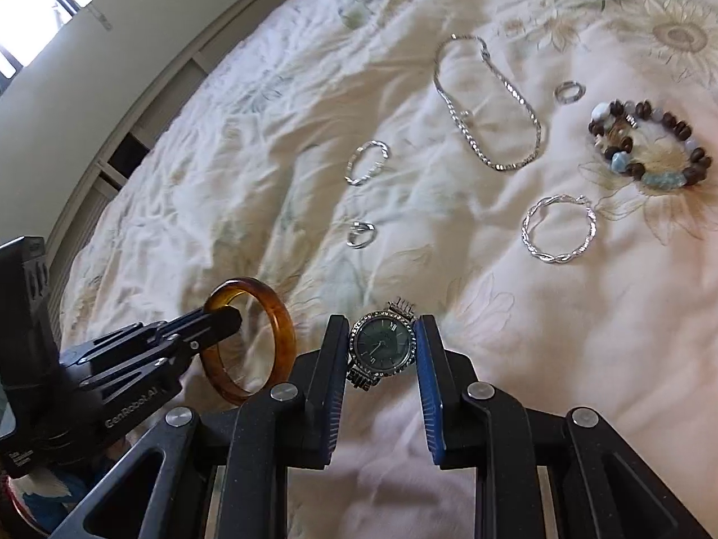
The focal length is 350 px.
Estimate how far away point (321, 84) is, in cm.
34.6
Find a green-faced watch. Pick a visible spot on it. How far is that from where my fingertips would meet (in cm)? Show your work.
Where the fingertips would meet: pixel (384, 332), depth ≈ 12.9 cm
Green-faced watch: pixel (383, 344), depth ≈ 11.6 cm
Forward = object depth − fingertip depth = 11.6 − 12.9 = -1.3 cm
Right of the fingertips ≈ 0.0 cm
Down from the fingertips ≈ 0.1 cm
Distance = √(forward² + right² + down²) = √((-1.3)² + 0.0² + 0.1²) = 1.3 cm
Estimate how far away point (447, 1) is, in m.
0.306
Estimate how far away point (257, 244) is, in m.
0.253
